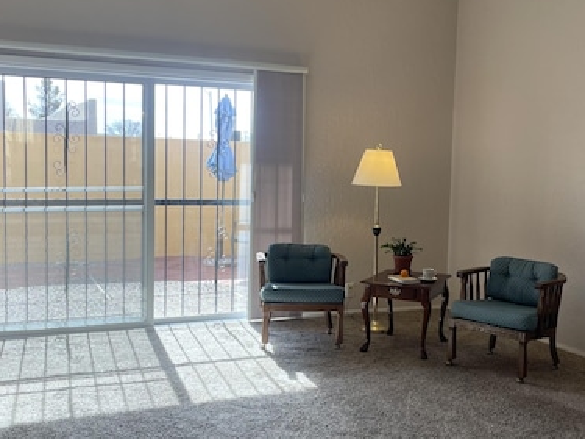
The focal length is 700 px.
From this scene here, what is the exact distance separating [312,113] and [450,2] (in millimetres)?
1722

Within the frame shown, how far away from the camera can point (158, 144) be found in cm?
558

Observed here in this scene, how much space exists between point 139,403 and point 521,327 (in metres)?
2.36

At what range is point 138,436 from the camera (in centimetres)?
350

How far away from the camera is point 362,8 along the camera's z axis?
605cm

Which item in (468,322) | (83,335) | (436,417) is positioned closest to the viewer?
(436,417)

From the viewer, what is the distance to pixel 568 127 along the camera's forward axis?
16.8 ft

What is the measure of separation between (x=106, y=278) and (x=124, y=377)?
1287 mm

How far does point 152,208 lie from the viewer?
5.58 metres

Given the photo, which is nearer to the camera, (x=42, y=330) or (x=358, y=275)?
(x=42, y=330)

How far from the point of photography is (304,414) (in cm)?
379

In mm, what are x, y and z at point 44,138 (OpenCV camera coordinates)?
(-1815, -595, 5261)

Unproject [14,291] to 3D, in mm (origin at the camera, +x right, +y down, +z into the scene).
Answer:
(-2056, 535, 5325)

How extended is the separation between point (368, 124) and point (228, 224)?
154 cm

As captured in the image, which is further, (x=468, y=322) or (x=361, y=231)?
(x=361, y=231)

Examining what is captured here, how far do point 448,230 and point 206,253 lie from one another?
2.33 m

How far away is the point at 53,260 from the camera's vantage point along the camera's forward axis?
17.6ft

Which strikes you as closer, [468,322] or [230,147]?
[468,322]

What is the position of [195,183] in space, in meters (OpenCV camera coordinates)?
(-0.78, -0.29, 5.73)

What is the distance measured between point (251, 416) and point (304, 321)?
2.22 meters

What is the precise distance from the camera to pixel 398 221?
251 inches

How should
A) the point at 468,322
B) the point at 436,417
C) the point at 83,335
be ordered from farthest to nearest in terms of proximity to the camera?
1. the point at 83,335
2. the point at 468,322
3. the point at 436,417

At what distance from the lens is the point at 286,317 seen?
6.00 metres
